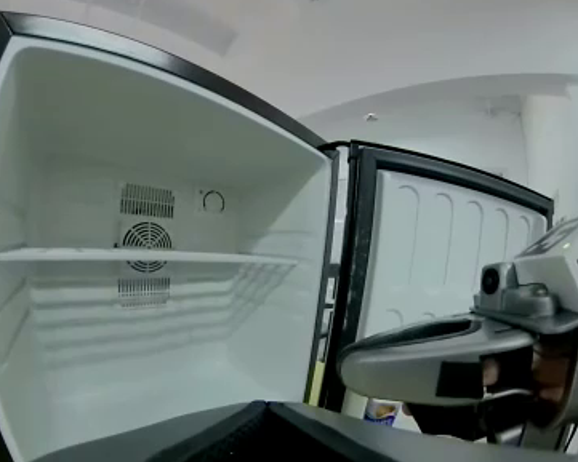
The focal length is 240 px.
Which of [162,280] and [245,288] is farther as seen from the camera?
[245,288]

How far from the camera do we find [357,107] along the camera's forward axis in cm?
210.8

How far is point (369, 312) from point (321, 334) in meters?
0.090

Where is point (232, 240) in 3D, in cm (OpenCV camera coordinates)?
(-11.2, 1.8, 48.0)

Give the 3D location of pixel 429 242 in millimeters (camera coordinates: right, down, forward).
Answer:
(209, 10, 341)

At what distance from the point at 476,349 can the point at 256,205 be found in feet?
1.314

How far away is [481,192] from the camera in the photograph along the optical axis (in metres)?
0.349

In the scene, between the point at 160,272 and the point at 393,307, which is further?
the point at 160,272

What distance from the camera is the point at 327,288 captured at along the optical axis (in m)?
0.357

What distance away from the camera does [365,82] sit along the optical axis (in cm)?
188.7

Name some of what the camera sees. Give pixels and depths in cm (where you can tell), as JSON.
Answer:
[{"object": "fridge", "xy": [154, 357], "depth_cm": 34.5}, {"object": "white shelf", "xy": [144, 258]}]

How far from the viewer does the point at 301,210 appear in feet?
1.258

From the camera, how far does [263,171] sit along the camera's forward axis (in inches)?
15.72

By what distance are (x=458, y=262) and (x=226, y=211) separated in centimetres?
41.9

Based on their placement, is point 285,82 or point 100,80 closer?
point 100,80

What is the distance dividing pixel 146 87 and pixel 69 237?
0.240 metres

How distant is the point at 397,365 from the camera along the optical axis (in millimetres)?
101

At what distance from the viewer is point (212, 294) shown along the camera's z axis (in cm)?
44.6
